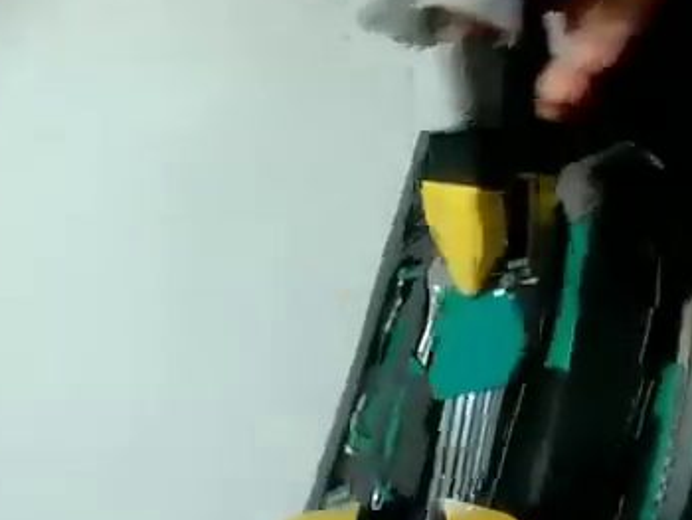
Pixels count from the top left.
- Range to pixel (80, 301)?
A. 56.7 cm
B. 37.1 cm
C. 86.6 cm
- A. 56.7 cm
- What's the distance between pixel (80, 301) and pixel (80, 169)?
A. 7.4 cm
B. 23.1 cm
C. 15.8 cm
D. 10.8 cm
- B. 23.1 cm
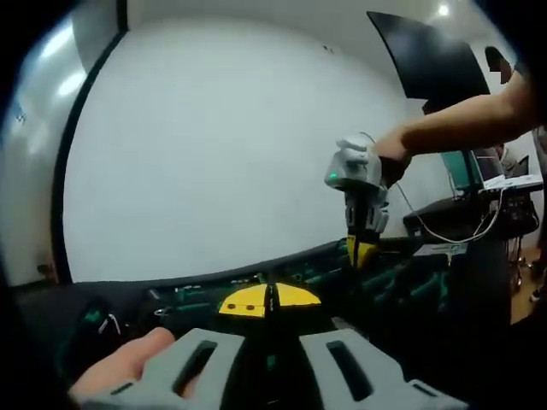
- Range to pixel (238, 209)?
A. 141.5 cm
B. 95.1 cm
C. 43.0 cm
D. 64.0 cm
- D. 64.0 cm
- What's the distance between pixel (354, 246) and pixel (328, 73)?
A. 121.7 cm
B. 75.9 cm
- A. 121.7 cm
